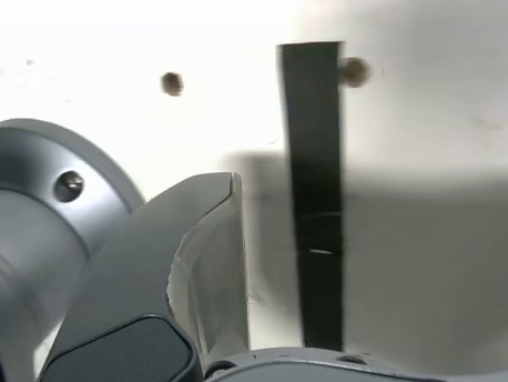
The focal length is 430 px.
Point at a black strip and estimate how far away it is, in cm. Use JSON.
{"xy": [310, 64], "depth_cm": 13.8}
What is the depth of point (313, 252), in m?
0.18
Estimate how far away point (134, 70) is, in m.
0.16
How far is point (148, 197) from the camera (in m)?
0.19
